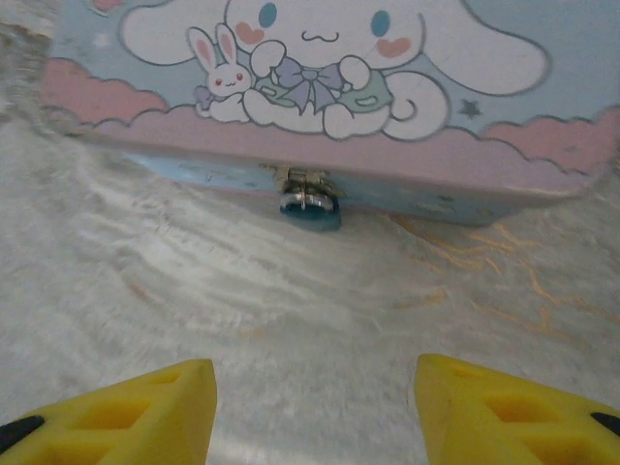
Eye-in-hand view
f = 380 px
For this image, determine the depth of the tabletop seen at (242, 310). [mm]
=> 180
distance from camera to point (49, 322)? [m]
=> 0.193
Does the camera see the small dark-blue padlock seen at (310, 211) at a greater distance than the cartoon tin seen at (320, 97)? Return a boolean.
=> true
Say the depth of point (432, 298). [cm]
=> 16.9
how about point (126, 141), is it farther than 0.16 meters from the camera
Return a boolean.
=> false
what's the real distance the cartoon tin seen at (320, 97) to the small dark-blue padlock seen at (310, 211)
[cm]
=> 5.0
